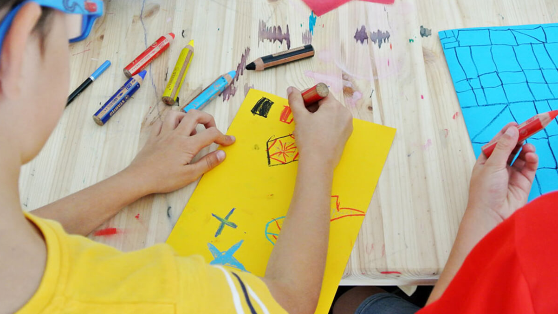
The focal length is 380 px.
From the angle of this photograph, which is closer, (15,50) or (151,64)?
(15,50)

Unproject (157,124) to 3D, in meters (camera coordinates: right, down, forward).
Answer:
(-0.22, -0.06, 0.68)

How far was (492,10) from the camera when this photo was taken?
791 mm

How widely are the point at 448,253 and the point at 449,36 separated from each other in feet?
1.44

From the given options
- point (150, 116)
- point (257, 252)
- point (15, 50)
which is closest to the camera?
point (15, 50)

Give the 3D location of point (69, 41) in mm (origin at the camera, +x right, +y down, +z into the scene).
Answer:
(-242, -134, 434)

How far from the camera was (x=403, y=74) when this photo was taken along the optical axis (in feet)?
2.35

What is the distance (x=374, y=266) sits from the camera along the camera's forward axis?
56cm

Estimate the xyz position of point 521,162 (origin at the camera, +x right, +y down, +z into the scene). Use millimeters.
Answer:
(398, 8, 621)

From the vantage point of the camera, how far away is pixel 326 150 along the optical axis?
61 centimetres

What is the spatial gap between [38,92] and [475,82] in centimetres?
70

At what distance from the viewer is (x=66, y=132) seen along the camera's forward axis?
68cm

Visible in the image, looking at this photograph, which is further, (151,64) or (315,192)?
(151,64)

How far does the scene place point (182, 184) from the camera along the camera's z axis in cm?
62

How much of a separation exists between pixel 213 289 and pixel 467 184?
0.44m

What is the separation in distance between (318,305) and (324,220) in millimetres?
122

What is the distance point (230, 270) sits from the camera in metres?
0.47

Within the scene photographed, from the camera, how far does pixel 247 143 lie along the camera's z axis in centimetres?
66

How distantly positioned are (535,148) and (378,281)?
361 millimetres

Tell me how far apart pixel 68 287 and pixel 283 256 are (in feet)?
0.91

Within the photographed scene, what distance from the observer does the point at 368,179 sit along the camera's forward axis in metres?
0.62

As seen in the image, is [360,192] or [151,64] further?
[151,64]

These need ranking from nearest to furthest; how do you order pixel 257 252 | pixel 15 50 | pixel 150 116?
pixel 15 50
pixel 257 252
pixel 150 116
